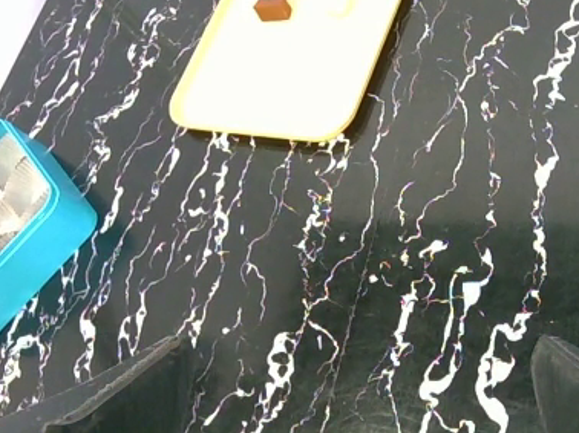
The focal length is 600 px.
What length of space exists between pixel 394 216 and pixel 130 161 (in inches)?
12.52

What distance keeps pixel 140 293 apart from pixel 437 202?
11.43 inches

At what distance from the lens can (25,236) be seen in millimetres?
606

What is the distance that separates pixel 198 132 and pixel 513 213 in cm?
34.1

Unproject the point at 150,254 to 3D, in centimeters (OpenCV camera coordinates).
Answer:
(-13.1, 3.8, 59.6)

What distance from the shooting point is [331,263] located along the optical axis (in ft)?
1.620

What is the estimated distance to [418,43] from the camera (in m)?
0.559

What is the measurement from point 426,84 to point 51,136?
46.2 cm

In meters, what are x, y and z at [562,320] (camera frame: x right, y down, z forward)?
(0.186, 0.070, 0.384)

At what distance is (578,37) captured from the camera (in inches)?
18.96

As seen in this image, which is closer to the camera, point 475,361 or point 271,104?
point 475,361

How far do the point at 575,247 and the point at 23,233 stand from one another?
0.495 m

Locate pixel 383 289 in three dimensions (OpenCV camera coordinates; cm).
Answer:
(7.4, 5.7, 46.0)

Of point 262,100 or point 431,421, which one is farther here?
point 262,100

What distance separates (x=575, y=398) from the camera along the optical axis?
11.0cm

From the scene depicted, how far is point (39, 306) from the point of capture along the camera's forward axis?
2.087ft

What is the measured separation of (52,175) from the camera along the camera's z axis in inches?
25.27

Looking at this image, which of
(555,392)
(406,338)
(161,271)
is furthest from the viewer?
(161,271)

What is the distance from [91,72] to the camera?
0.783 metres

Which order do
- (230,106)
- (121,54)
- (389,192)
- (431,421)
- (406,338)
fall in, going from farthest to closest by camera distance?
(121,54) > (230,106) > (389,192) > (406,338) > (431,421)

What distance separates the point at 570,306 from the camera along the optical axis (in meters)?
0.386

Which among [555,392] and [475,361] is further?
[475,361]

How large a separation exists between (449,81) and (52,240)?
0.412 metres
